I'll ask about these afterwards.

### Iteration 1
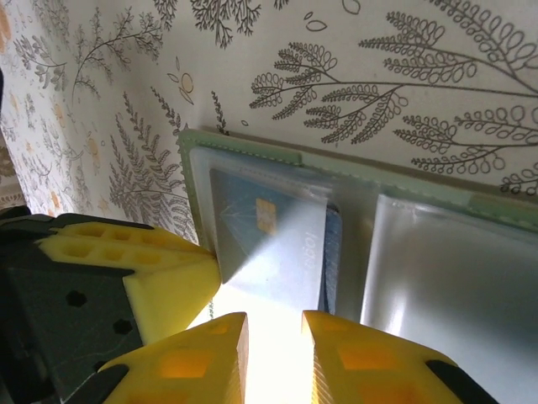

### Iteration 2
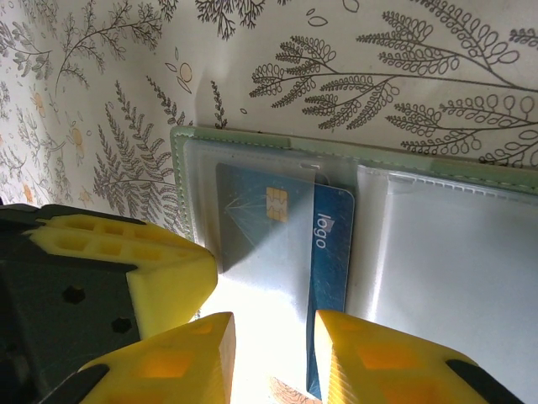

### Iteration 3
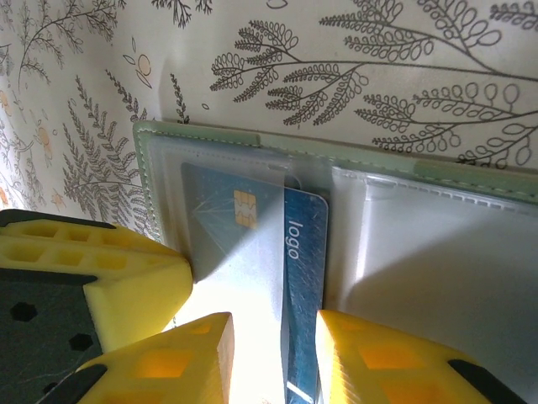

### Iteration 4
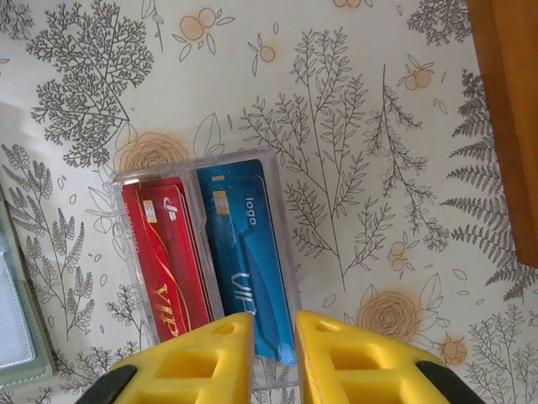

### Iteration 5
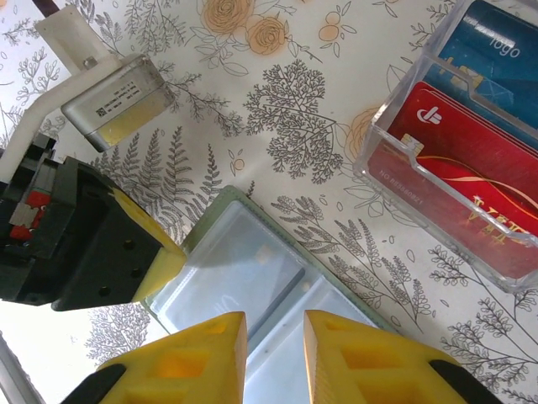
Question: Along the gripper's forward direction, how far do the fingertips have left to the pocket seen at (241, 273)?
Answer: Approx. 9.4 cm.

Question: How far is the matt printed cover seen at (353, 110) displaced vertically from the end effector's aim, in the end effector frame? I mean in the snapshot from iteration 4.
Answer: Up: 3.9 cm.

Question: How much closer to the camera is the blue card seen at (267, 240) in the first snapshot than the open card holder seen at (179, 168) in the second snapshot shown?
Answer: 4.1 cm.

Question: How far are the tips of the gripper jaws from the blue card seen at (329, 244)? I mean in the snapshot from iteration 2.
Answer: Approx. 3.1 cm.

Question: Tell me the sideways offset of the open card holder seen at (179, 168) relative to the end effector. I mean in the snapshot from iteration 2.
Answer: Left: 4.3 cm.

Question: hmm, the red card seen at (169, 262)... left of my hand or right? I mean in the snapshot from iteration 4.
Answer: Left.

